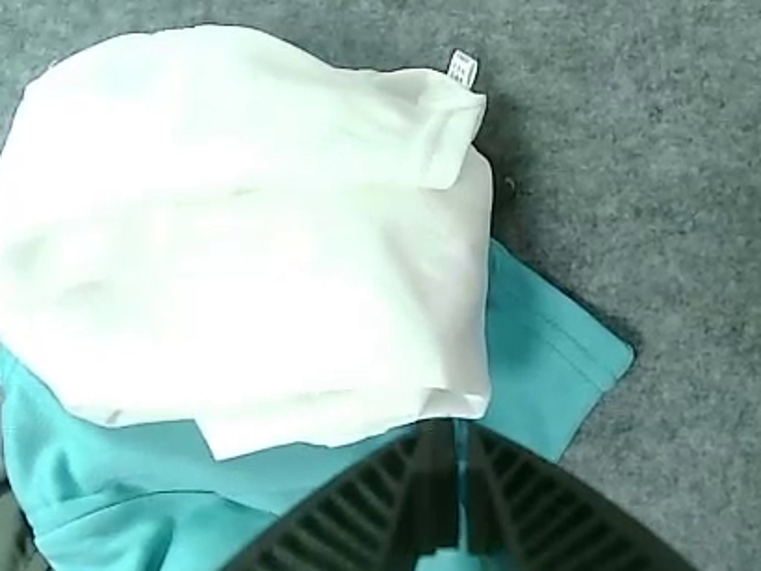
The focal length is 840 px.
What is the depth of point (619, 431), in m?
0.280
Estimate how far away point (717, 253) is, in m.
0.278
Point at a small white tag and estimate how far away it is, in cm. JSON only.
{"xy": [463, 67], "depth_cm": 28.3}
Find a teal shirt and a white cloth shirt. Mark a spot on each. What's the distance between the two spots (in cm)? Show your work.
Teal shirt: pixel (132, 508), depth ~ 24.8 cm
White cloth shirt: pixel (229, 234), depth ~ 22.7 cm
Difference across the image ~ 8.6 cm
Depth difference = 24.8 - 22.7 = 2.1 cm
Total distance = sqrt(difference across the image**2 + depth difference**2) = sqrt(8.6**2 + 2.1**2) = 8.9 cm
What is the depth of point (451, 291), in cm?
22.8
